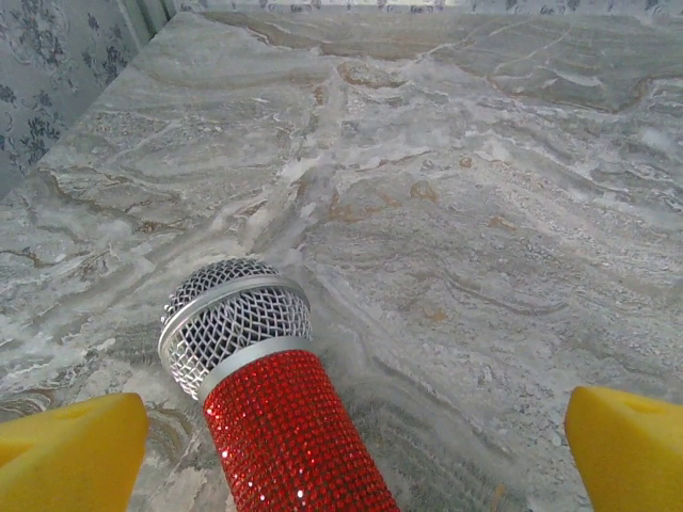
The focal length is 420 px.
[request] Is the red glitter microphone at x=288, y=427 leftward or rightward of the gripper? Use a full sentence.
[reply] Relative to the end effector, the red glitter microphone at x=288, y=427 falls on the left.
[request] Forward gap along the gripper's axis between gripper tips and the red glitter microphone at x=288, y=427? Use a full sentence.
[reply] To be level with the red glitter microphone at x=288, y=427, the gripper must still advance 12 mm.
